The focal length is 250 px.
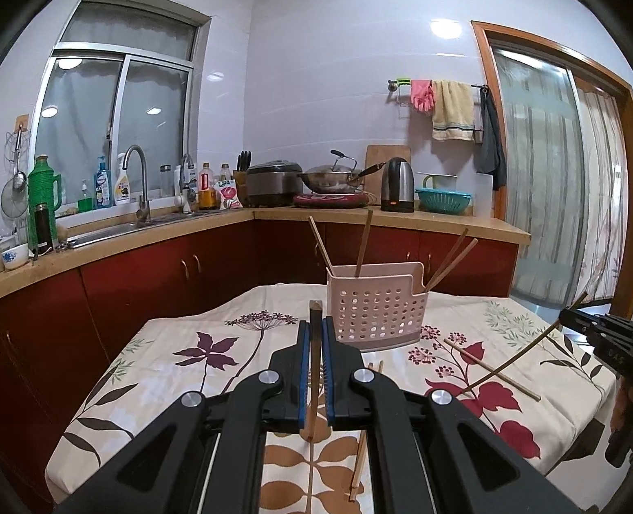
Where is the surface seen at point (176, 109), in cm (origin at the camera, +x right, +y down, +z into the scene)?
(-95.5, -102.5, 129.8)

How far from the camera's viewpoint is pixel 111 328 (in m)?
0.540

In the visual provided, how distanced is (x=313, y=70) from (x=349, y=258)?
1333 millimetres

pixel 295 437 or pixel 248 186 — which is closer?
pixel 295 437

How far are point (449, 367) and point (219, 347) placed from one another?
426 millimetres

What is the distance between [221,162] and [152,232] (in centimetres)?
108.9

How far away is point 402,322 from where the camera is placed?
1.391 ft

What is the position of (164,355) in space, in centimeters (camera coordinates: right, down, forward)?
(-29.0, 18.6, 38.5)

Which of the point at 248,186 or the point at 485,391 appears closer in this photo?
the point at 485,391

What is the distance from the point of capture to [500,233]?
670mm

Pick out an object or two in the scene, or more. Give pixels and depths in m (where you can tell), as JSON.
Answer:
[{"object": "chopstick", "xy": [314, 317]}, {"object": "pink perforated utensil basket", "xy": [377, 306], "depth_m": 0.408}, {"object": "kitchen counter", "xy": [173, 228], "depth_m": 0.728}]

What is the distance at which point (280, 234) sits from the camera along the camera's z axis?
108.3 centimetres

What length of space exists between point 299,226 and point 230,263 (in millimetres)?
331

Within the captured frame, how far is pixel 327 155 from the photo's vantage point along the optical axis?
4.827 ft

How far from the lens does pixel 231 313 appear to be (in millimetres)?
623

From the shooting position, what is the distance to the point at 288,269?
110.9 cm

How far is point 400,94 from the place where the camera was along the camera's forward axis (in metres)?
1.154

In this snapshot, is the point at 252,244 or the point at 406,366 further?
the point at 252,244
